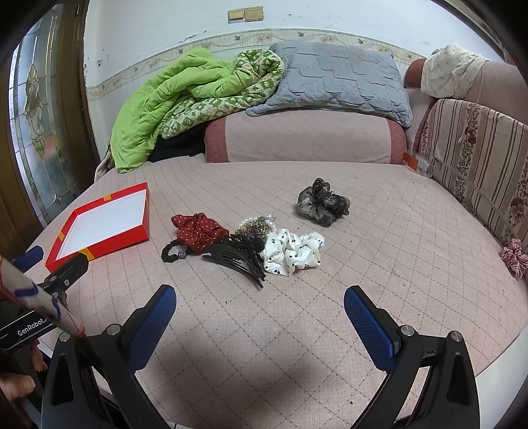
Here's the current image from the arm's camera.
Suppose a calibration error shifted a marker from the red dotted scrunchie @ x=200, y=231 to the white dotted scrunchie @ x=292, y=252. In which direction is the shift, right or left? Right.
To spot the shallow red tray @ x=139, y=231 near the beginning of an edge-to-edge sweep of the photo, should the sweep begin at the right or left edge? Left.
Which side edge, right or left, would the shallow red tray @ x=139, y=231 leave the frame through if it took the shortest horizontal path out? Left.
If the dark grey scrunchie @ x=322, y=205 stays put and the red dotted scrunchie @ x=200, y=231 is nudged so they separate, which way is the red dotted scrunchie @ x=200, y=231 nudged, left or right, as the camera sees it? Left.
